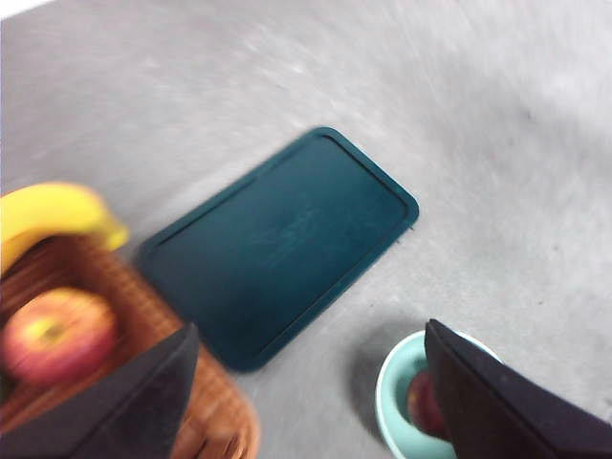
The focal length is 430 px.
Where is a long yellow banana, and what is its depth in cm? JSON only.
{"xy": [36, 212], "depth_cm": 32.1}
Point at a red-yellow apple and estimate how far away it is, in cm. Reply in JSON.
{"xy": [58, 338], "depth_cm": 30.4}
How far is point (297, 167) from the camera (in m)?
0.486
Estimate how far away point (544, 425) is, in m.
0.072
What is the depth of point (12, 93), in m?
0.482
